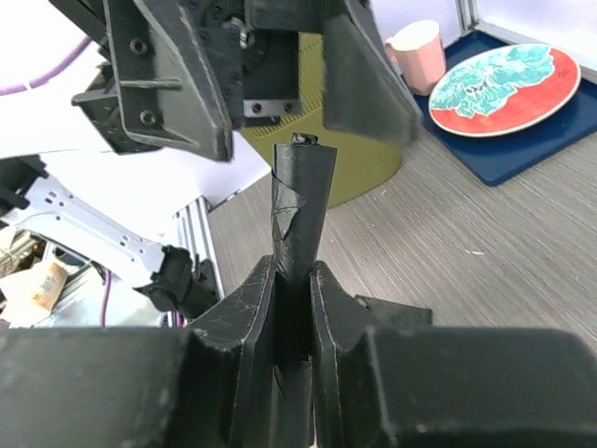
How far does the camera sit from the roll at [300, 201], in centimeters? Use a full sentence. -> The roll at [300, 201] appears at a camera distance of 11.9 cm.
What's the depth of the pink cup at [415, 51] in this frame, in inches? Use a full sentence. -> The pink cup at [415, 51] lies at roughly 24.7 in from the camera.
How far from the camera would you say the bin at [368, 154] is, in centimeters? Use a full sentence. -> The z-distance from the camera to the bin at [368, 154] is 57.8 cm.
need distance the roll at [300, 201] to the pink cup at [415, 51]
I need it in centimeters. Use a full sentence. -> The real-world distance between the roll at [300, 201] and the pink cup at [415, 51] is approximately 61.7 cm.
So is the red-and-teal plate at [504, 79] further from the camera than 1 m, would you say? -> no
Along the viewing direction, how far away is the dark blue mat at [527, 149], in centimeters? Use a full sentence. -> In camera coordinates, the dark blue mat at [527, 149] has a depth of 52.9 cm.
